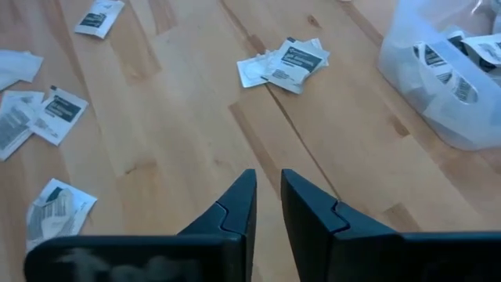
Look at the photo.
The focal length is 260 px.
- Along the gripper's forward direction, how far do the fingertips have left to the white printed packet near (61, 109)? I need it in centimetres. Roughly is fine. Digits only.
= 18
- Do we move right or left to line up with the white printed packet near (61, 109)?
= left
